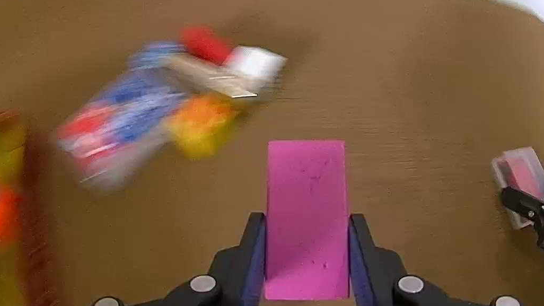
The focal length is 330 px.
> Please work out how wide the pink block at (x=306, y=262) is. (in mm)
approx. 28 mm
